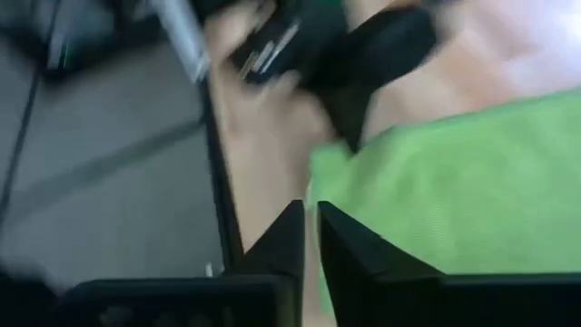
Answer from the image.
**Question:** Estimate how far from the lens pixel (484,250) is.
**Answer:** 21.1 centimeters or so.

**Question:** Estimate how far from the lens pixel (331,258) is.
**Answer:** 8.6 centimeters or so.

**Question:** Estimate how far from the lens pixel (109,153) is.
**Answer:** 123.8 centimeters or so.

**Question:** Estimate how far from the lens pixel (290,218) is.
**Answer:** 8.7 centimeters or so.

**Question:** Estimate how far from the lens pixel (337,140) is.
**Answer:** 28.8 centimeters or so.

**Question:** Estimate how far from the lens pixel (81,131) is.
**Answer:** 133.8 centimeters or so.

